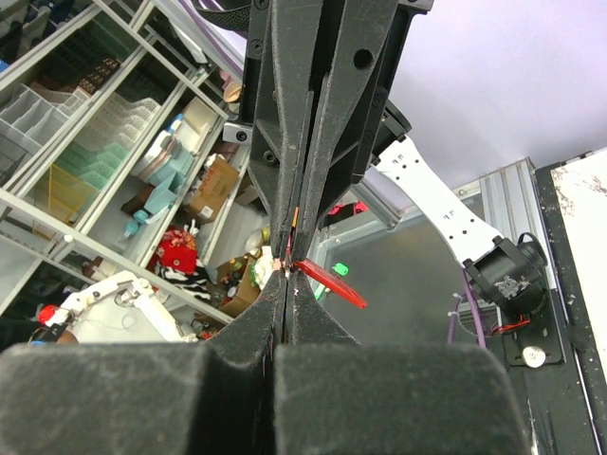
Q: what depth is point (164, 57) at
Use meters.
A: Approximately 2.31 m.
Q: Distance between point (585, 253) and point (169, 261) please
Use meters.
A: Approximately 1.78 m.
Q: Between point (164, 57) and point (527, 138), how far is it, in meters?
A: Approximately 2.27 m.
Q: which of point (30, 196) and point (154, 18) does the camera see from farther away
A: Point (154, 18).
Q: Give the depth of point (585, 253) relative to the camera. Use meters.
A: Approximately 0.54 m.
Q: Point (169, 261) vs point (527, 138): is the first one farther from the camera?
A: Yes.
